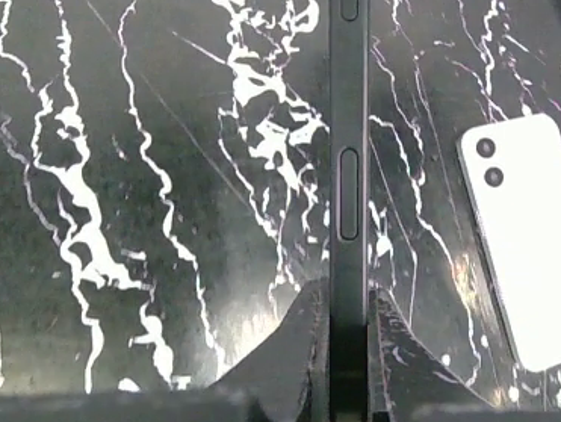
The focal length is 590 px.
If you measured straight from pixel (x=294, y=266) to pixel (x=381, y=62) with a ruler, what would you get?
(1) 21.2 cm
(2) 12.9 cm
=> (2) 12.9 cm
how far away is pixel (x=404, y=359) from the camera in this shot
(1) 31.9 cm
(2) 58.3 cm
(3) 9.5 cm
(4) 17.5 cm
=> (3) 9.5 cm
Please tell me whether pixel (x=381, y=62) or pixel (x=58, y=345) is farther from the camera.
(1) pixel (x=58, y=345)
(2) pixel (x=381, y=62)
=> (2) pixel (x=381, y=62)
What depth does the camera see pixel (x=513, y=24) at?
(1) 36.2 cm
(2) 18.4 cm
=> (1) 36.2 cm
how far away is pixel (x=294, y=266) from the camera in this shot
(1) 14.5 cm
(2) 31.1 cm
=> (2) 31.1 cm
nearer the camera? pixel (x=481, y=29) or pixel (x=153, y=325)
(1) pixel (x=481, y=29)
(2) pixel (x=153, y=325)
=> (2) pixel (x=153, y=325)
